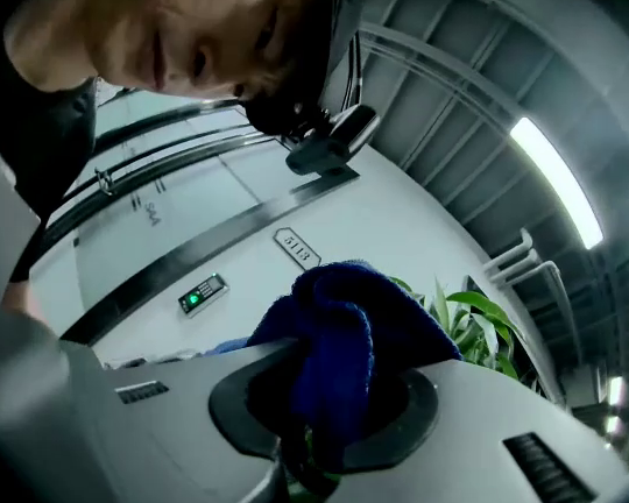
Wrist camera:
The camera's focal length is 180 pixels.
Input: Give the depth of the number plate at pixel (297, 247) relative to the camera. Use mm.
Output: 847 mm
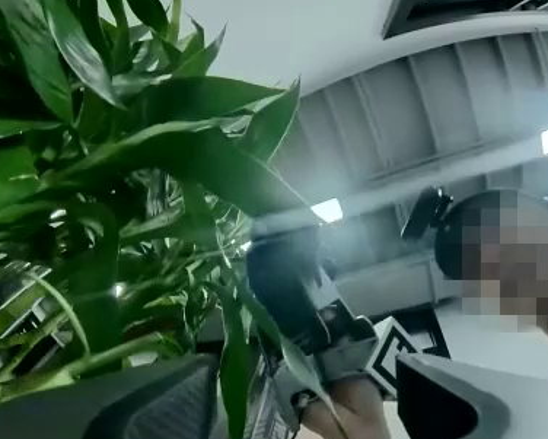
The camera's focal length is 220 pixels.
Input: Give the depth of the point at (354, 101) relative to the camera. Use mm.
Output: 1752 mm
